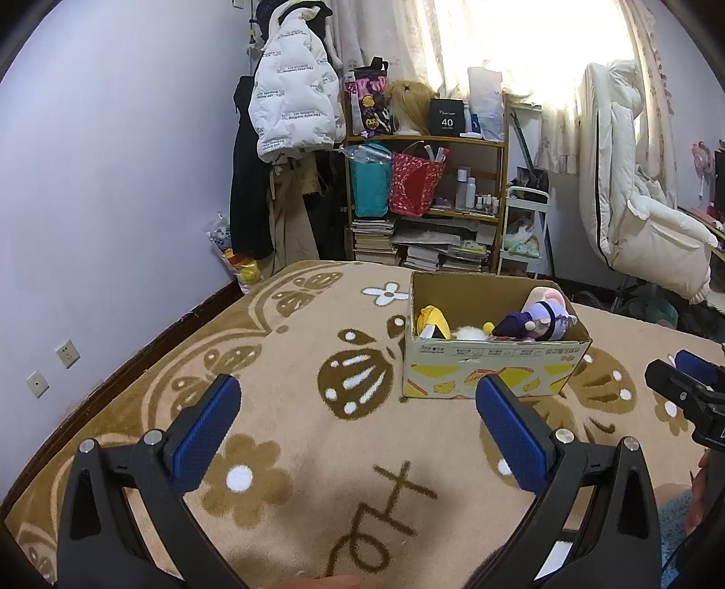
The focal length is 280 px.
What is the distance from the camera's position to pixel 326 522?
21.2cm

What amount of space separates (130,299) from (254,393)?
3.163 ft

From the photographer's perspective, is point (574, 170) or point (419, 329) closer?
point (419, 329)

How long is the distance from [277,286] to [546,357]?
1.879 ft

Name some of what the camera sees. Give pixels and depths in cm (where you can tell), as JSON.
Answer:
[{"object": "shelf", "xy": [462, 215], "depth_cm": 109.0}, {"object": "white recliner", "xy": [644, 218]}, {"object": "cardboard box", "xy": [494, 367]}, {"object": "yellow plush", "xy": [433, 321]}, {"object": "white puffer jacket", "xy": [295, 86], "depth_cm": 77.3}, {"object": "purple-haired plush doll", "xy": [539, 323], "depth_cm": 27.9}]

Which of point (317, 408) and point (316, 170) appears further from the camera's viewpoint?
point (316, 170)

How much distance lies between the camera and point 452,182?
3.775ft

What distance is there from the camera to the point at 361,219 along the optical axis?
1.24 metres

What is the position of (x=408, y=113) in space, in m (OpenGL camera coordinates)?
(0.212, 0.772, -0.987)

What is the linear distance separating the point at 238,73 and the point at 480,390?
65.79 inches

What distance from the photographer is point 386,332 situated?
0.46 meters

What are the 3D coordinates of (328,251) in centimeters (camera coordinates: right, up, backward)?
(-15.1, 22.3, -139.4)

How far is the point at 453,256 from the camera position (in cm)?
121.8

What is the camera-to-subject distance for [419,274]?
40.2cm

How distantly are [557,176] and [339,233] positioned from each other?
1.16 metres

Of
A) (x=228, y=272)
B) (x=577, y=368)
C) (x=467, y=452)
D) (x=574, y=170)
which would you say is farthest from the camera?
(x=228, y=272)

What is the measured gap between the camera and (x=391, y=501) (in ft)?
0.77

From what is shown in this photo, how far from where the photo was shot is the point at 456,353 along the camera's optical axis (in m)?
0.29
